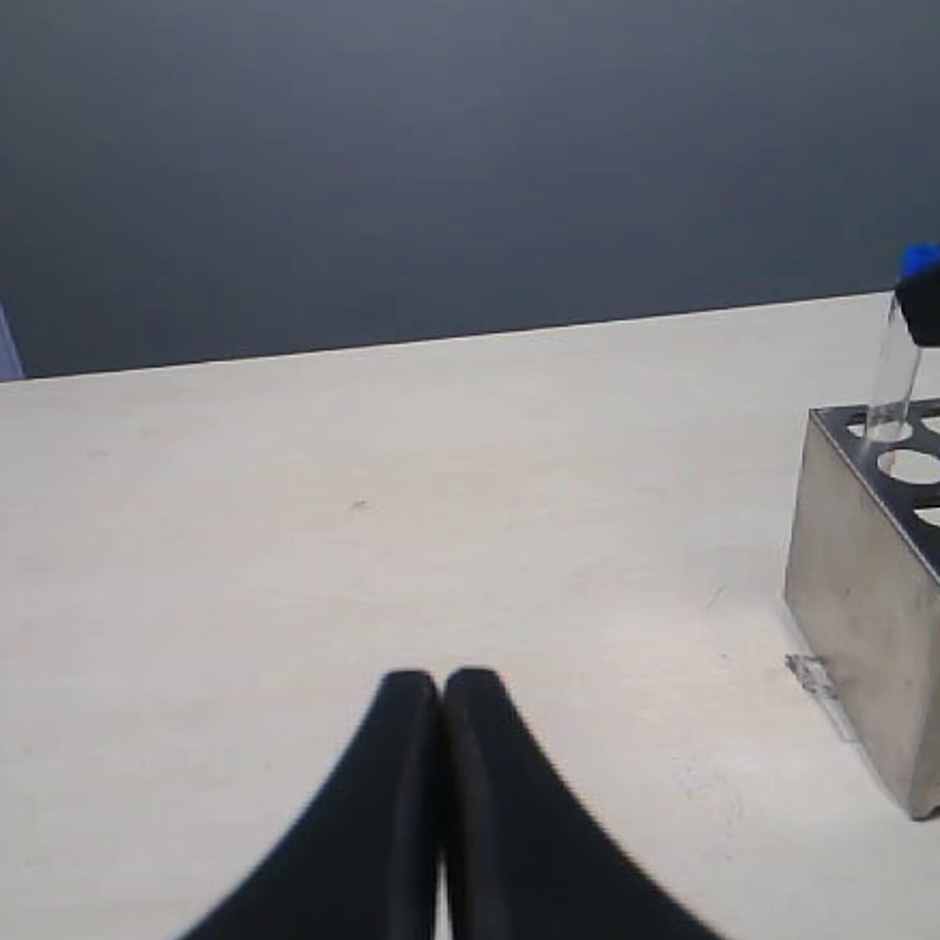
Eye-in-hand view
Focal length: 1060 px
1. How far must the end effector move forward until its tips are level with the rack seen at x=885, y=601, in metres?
0.207 m in the pointing direction.
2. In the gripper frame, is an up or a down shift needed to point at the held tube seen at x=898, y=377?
It's down in the gripper's frame.
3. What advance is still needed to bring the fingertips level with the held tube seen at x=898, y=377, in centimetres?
24.3 cm in the pointing direction.
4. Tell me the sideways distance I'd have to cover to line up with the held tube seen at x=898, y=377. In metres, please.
From here, 0.156 m to the right.
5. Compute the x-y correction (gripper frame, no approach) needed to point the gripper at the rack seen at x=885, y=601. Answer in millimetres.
It's 146 mm to the right and 89 mm down.
